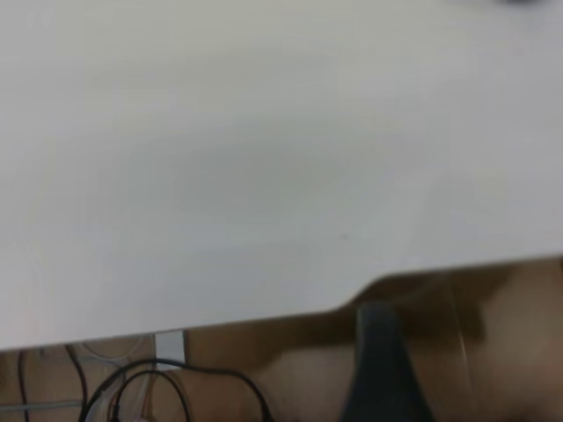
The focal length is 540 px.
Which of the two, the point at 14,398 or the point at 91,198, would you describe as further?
the point at 14,398

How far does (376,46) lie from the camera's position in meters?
0.515

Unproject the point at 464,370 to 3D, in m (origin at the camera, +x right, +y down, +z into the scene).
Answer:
(0.406, 0.352, 1.245)

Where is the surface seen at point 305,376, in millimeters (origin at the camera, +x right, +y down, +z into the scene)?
(44, 382, 1292)

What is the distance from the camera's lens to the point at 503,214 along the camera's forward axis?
47.7cm

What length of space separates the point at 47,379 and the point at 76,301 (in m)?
1.043

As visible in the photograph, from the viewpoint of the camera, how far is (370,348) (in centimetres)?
10.4

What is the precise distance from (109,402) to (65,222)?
3.205 ft

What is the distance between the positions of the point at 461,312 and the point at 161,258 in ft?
3.242

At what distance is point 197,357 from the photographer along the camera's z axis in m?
1.304

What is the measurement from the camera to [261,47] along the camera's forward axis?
1.683ft

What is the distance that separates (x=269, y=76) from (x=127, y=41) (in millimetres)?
137

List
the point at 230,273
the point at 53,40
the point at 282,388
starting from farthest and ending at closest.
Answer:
the point at 282,388 → the point at 53,40 → the point at 230,273

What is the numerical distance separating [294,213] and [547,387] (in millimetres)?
1045

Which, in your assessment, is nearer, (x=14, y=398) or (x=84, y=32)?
(x=84, y=32)

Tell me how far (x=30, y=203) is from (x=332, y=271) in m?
0.268

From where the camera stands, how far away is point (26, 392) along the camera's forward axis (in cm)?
133.9

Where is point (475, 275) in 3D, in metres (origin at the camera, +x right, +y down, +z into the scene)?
(0.453, 0.140, 1.305)

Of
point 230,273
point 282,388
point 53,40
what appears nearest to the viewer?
point 230,273

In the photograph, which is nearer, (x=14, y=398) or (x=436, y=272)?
(x=436, y=272)

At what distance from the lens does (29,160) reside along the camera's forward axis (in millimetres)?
481

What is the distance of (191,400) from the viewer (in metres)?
1.279

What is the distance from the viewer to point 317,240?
46.7cm
